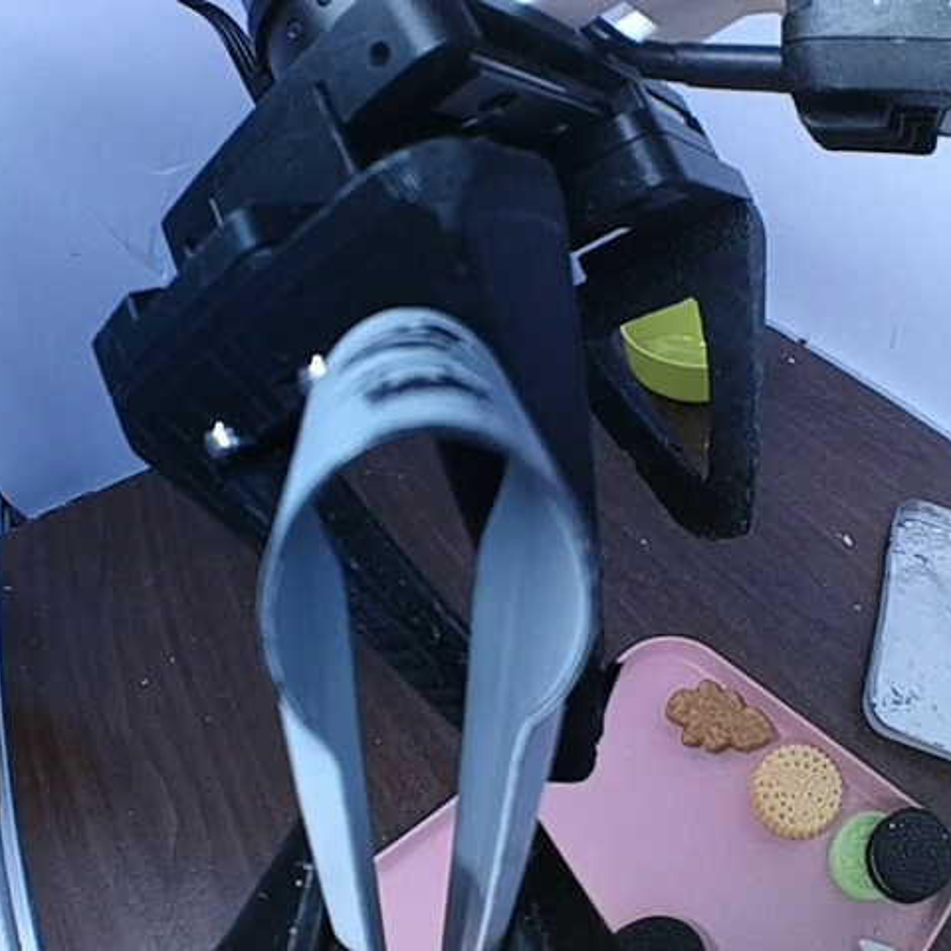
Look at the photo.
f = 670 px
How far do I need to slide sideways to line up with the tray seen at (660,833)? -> right 4.5 inches
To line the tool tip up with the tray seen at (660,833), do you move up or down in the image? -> down
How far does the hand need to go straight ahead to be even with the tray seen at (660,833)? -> 4.5 inches
